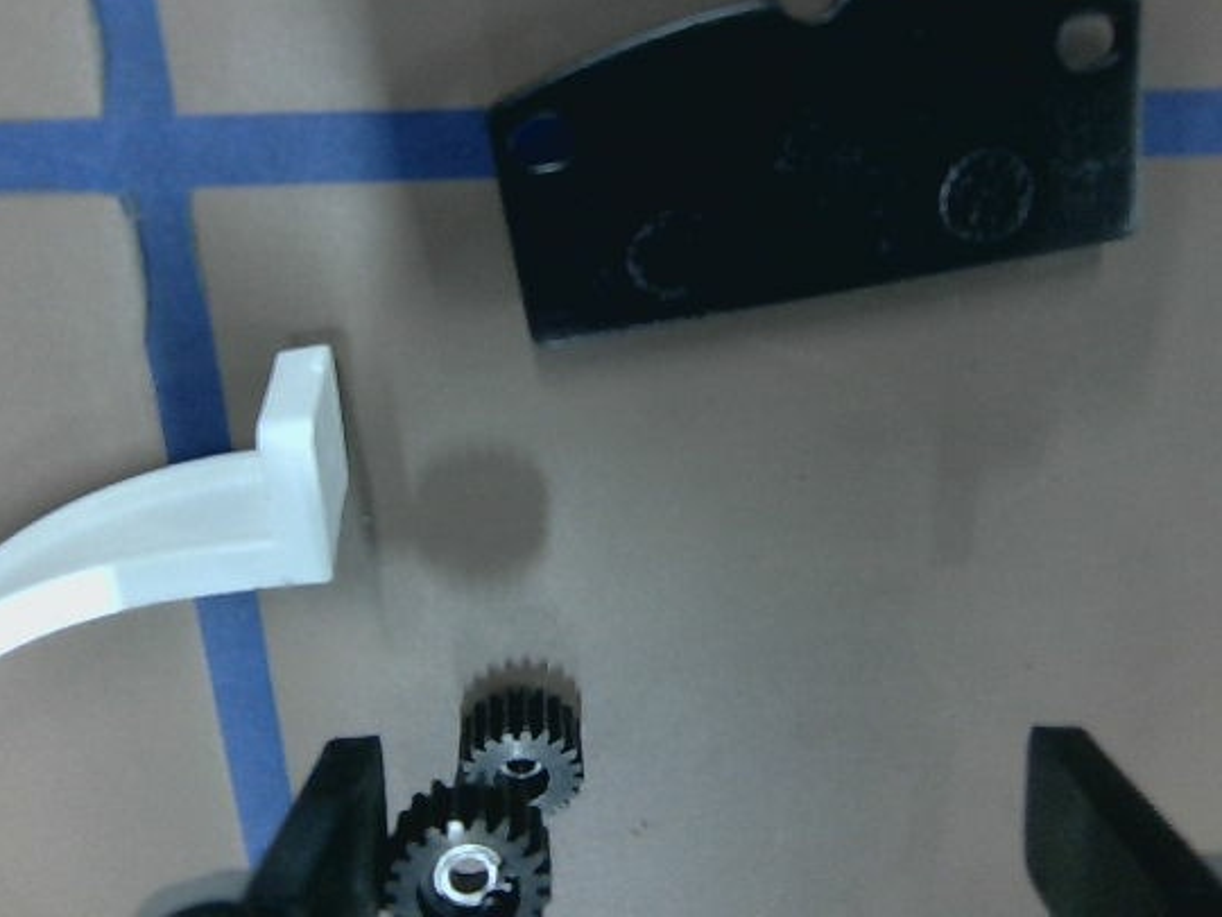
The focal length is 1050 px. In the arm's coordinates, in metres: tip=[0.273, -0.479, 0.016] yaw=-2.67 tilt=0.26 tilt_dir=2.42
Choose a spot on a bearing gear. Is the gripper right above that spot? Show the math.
Bearing gear: pixel (517, 734)
Where the gripper would land: (674, 656)
Offset right in the picture ≈ -0.027 m
Offset up in the picture ≈ -0.007 m
Picture right, in the arm's axes = (cos(yaw), sin(yaw)) = (cos(-2.67), sin(-2.67)) = (-0.891, -0.454)
Picture up, in the arm's axes = (-sin(yaw), cos(yaw)) = (0.454, -0.891)
Move = offset right · picture right + offset up · picture up = -0.027 · (-0.891, -0.454) + (-0.007) · (0.454, -0.891) = (0.021, 0.018) m
New position = tip + move = (0.273, -0.479) + (0.021, 0.018) = (0.294, -0.461) m
Length of the move = √(0.021² + 0.018²) = 0.028 m
Lined up (within 0.02 m)? 0.028 ≥ 0.02, so no
